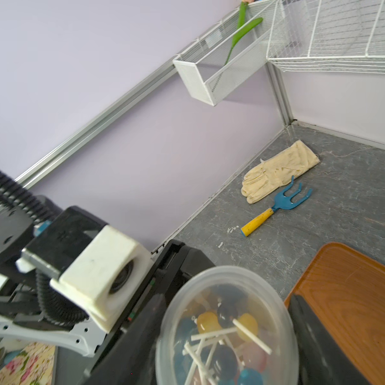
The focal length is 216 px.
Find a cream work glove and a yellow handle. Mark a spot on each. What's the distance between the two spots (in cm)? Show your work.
Cream work glove: at (278, 174), depth ≈ 67.0 cm
Yellow handle: at (258, 222), depth ≈ 58.8 cm
Gap in the image plane ≈ 14.7 cm
Depth gap = 67.0 - 58.8 = 8.2 cm
Straight-line distance = sqrt(gap in the image plane^2 + depth gap^2) = sqrt(14.7^2 + 8.2^2) = 16.8 cm
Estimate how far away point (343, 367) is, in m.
0.053
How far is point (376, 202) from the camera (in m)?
0.490
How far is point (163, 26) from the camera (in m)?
0.551
